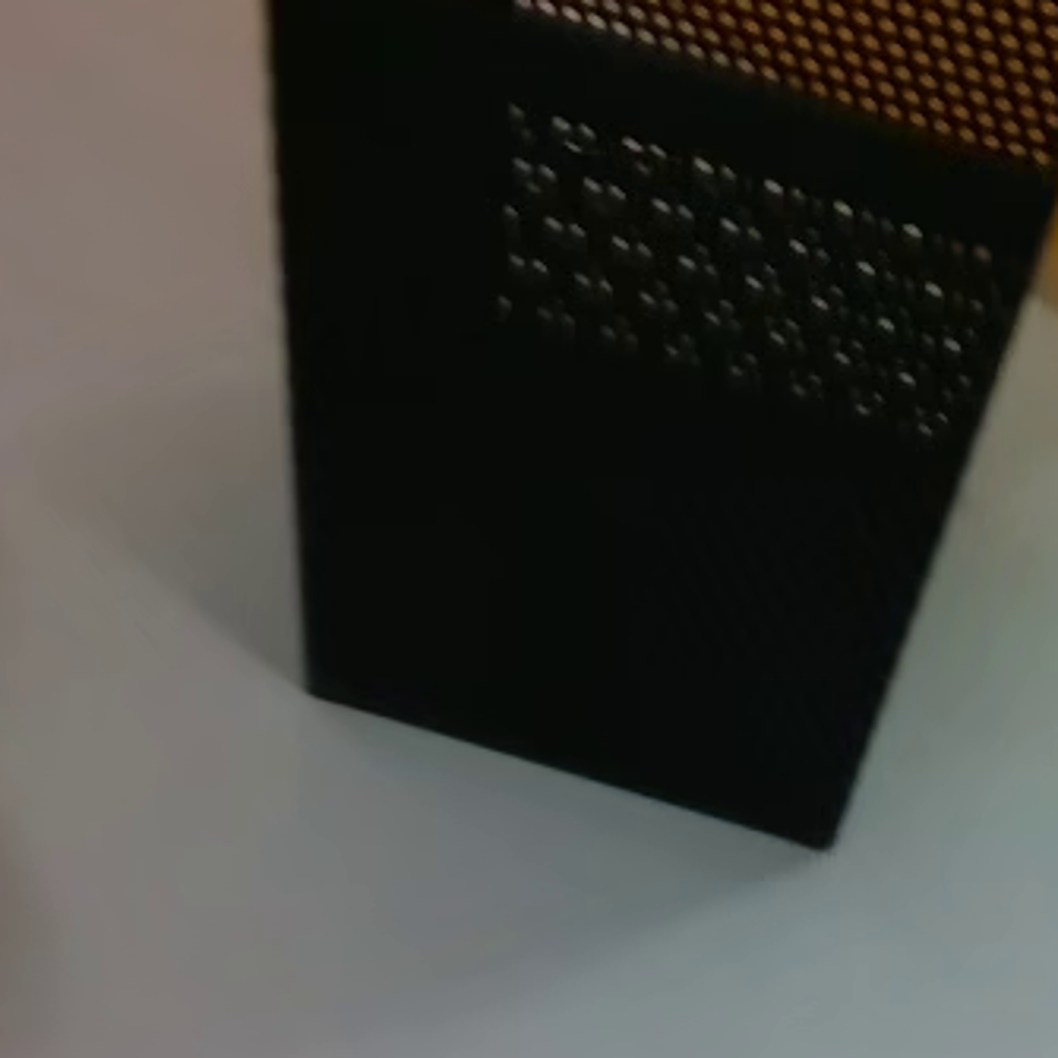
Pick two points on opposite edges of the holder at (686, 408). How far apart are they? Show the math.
Actual span ≈ 7.5 cm
Edge pixels: (288, 360), (1002, 360)
Span in the image = 1002 − 288 = 714 px
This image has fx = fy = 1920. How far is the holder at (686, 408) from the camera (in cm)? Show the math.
Distance = focal length × actual span / span in the image = 1920 × 7.5 / 714 = 20.2 cm
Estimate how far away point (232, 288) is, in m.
0.292
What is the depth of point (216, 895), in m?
0.234
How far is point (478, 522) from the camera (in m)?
0.215
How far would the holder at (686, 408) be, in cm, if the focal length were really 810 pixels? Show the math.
Distance = focal length × actual span / span in the image = 810 × 7.5 / 714 = 8.5 cm
